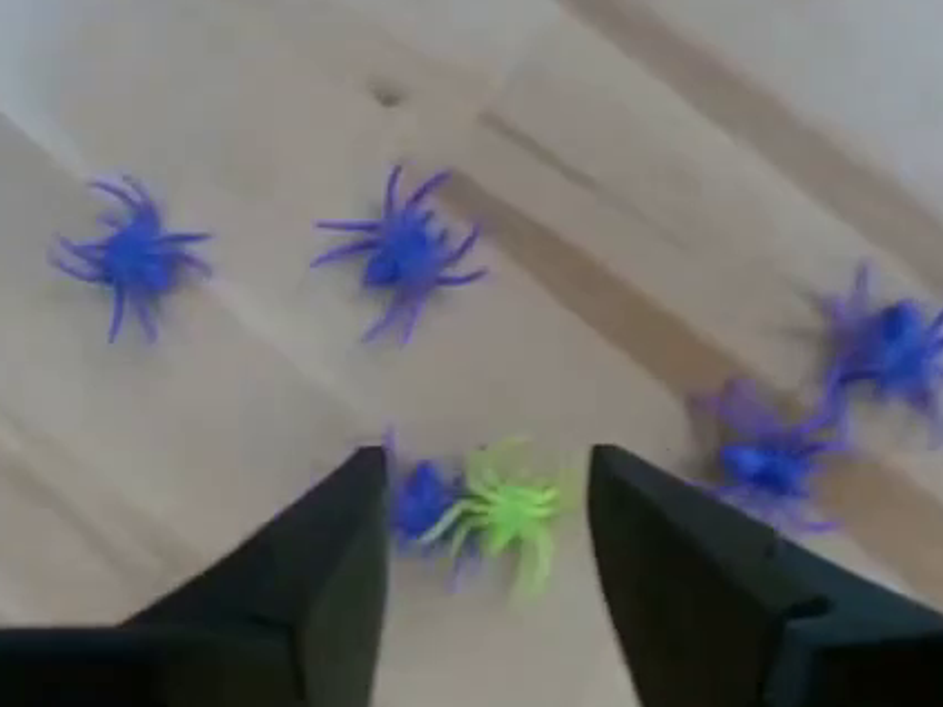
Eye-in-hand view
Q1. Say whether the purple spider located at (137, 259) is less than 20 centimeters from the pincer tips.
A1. yes

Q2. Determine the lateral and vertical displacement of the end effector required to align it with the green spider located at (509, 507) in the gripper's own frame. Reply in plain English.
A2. Needs 0.5 centimeters to the right and 2.4 centimeters down to point at the green spider located at (509, 507).

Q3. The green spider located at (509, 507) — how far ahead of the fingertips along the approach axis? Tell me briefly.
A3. 2.9 centimeters along the approach axis.

